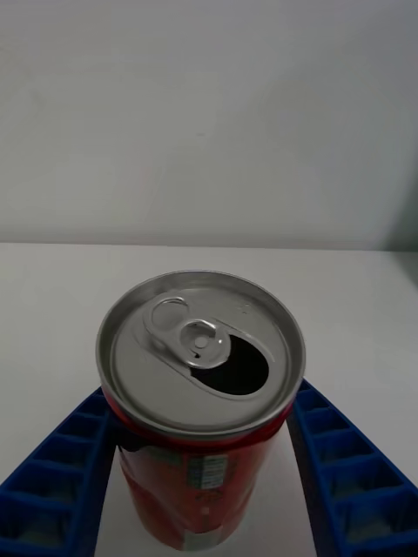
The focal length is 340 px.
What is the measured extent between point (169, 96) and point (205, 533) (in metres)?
0.242

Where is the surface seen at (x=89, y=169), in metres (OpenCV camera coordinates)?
(-0.091, -0.086, 0.263)

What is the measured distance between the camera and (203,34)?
0.209 m

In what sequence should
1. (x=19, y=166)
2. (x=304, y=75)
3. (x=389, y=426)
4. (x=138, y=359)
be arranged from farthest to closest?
(x=19, y=166) → (x=304, y=75) → (x=389, y=426) → (x=138, y=359)

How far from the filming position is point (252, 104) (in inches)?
9.26

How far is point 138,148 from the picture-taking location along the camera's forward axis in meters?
0.253

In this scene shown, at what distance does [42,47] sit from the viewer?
21.2 centimetres

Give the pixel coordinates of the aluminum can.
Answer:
(203, 365)

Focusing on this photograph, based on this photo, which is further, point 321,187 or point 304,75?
point 321,187

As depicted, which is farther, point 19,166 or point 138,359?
point 19,166

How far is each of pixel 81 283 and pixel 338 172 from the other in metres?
0.217

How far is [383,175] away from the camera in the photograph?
0.270m

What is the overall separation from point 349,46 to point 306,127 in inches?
2.06

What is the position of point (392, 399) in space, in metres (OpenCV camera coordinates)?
(0.106, 0.068, 0.194)

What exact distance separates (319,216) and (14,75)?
0.808ft

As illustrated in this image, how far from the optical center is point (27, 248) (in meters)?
0.289

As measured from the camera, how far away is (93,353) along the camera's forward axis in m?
0.208

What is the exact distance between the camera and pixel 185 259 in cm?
28.8
